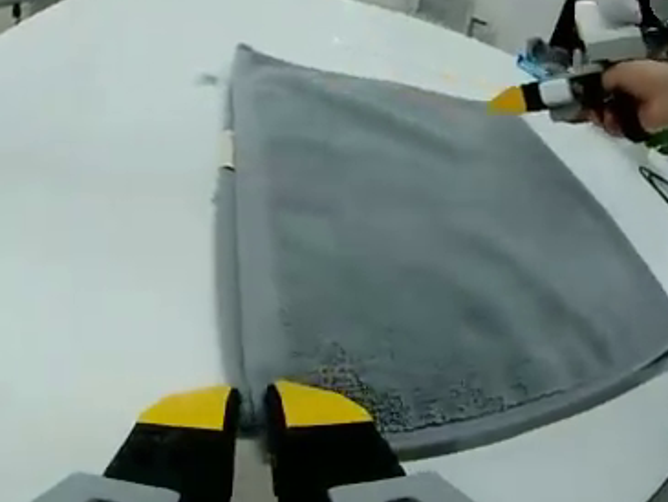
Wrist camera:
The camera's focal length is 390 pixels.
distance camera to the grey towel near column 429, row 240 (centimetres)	21
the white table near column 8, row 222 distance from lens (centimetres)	14
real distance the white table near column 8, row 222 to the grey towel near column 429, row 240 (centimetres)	22
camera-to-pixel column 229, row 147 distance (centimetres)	23
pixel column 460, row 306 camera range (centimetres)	18
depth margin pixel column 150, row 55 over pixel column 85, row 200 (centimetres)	14
